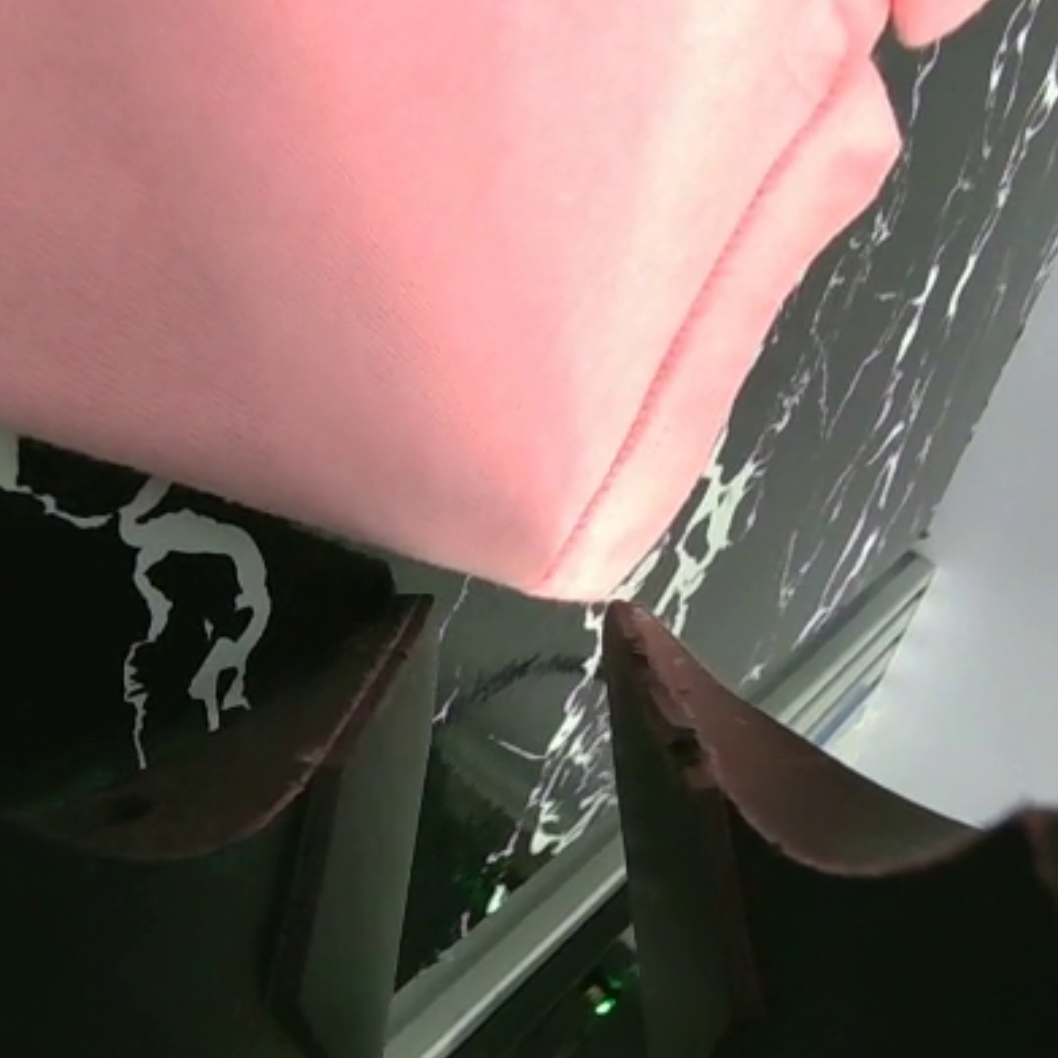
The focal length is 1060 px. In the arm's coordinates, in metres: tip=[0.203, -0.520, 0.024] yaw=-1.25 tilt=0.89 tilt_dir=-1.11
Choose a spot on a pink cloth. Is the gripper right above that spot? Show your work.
Pink cloth: pixel (371, 190)
Going straight down, the gripper lands at: (441, 587)
Offset right in the image: about -0.009 m
Offset up in the image: about 0.067 m
Image right, in the arm's axes = (cos(yaw), sin(yaw)) = (cos(-1.25), sin(-1.25)) = (0.315, -0.949)
Image up, in the arm's axes = (-sin(yaw), cos(yaw)) = (0.949, 0.315)
Move = offset right * image right + offset up * image up = -0.009 * (0.315, -0.949) + 0.067 * (0.949, 0.315) = (0.061, 0.030) m
Goal = tip + move = (0.203, -0.520) + (0.061, 0.030) = (0.264, -0.490) m
Distance to move = sqrt(0.061^2 + 0.030^2) = 0.068 m
Lined up (within 0.02 m)? 0.068 >= 0.02, so no
